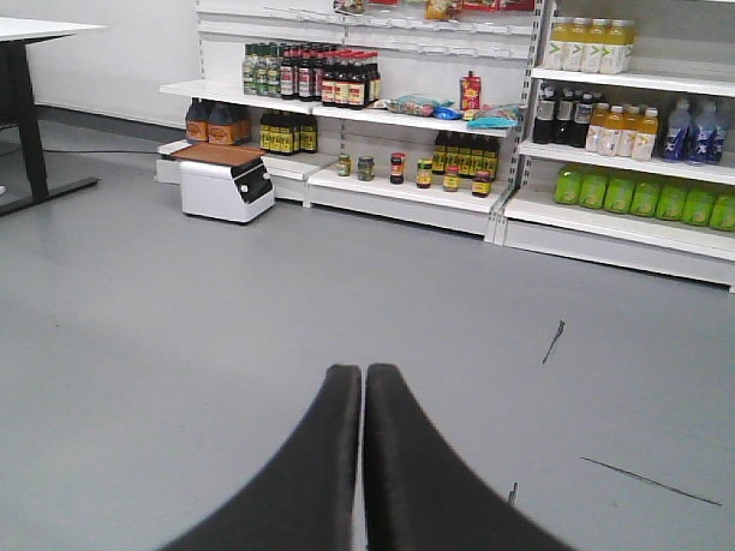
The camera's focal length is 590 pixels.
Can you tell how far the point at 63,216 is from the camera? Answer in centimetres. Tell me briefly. About 267 cm from the camera.
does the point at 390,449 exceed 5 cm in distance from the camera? yes
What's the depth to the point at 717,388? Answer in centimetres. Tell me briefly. Somewhere near 171 cm.
